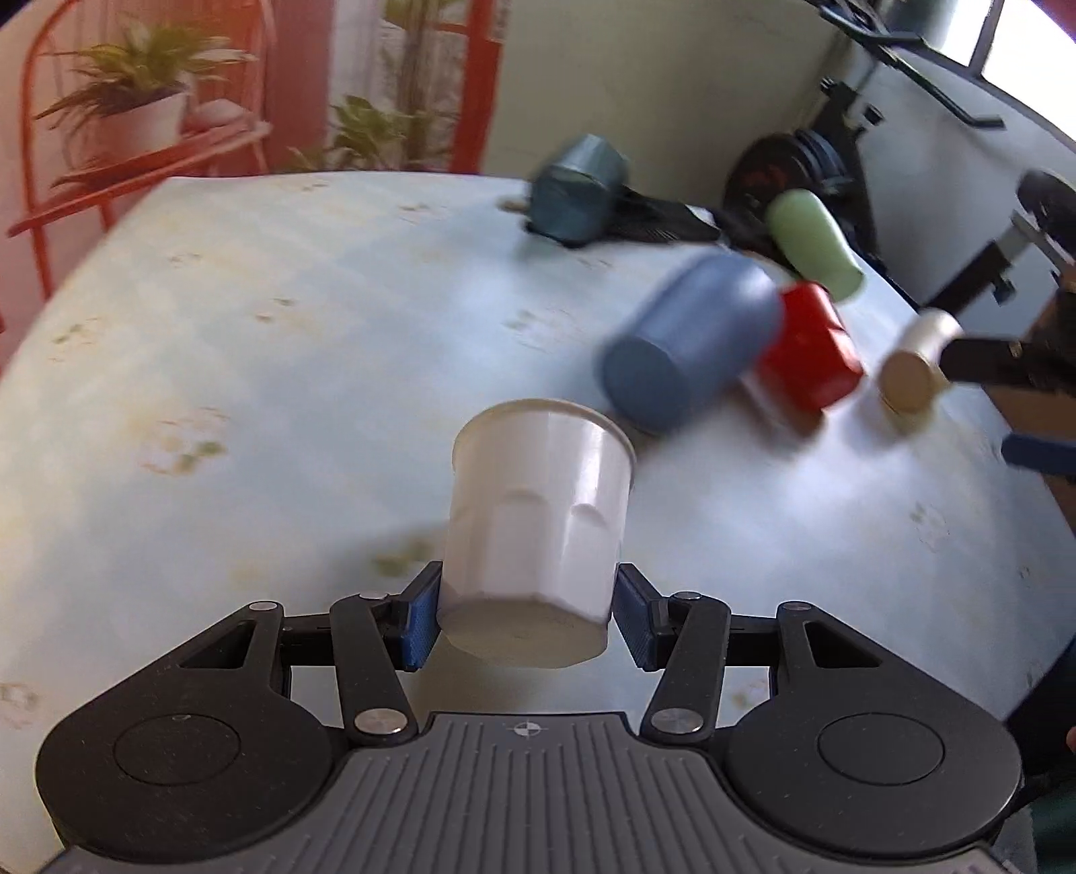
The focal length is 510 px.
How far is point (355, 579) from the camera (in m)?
0.171
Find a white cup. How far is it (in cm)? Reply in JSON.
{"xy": [543, 471], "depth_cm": 12.6}
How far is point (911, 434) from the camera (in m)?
0.302
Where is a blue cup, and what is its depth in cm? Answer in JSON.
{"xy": [693, 341], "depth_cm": 21.3}
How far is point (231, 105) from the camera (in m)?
0.524
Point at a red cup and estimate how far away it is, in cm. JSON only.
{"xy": [812, 362], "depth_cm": 26.1}
